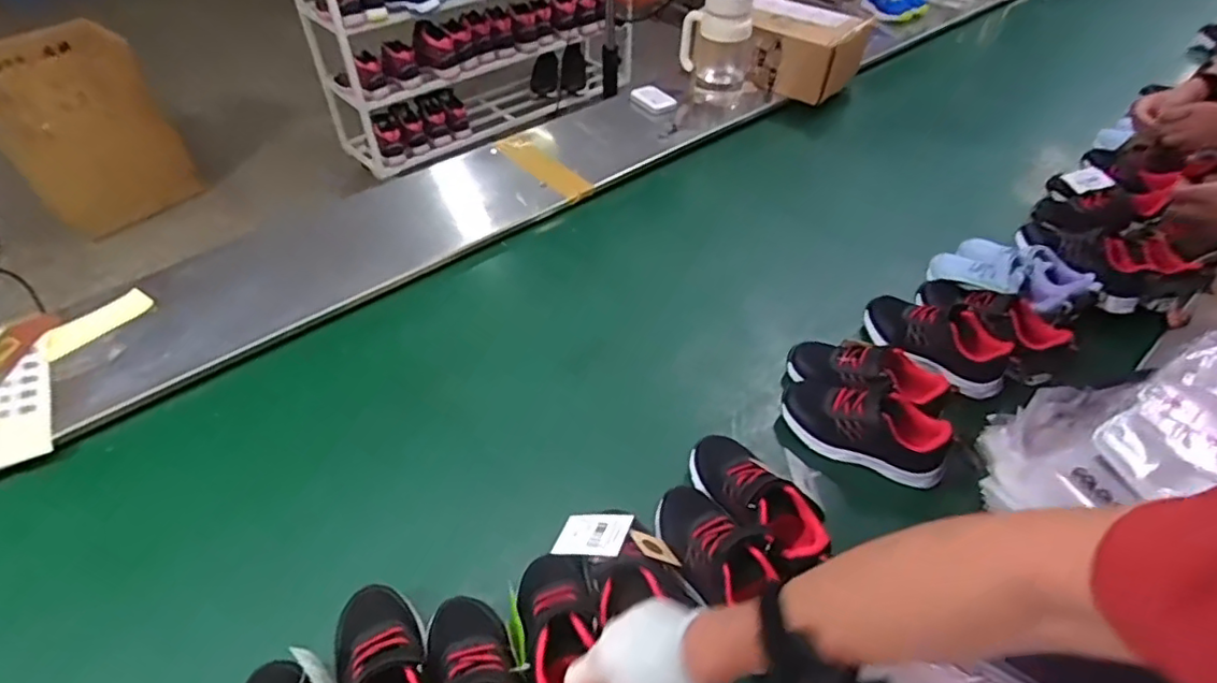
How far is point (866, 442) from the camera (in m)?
0.724
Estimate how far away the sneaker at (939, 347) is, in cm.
85.9
